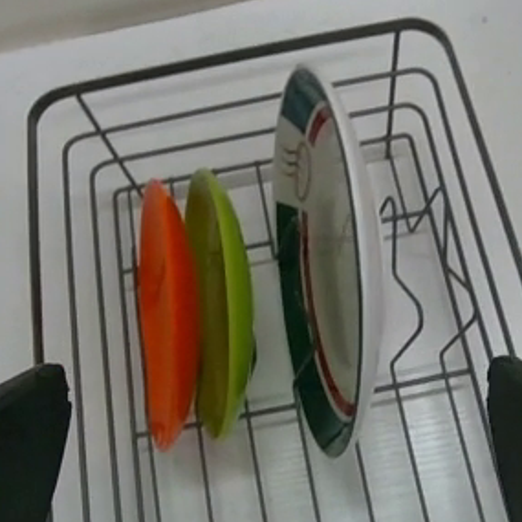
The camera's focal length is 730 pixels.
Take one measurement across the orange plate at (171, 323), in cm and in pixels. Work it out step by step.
Actual size ≈ 13.9 cm
Edge pixels: (161, 183), (175, 441)
Size in the image = √((175 - 161)² + (441 - 183)²) = 258 px
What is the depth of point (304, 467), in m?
0.442
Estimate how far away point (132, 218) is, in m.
0.515
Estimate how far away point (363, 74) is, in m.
0.545
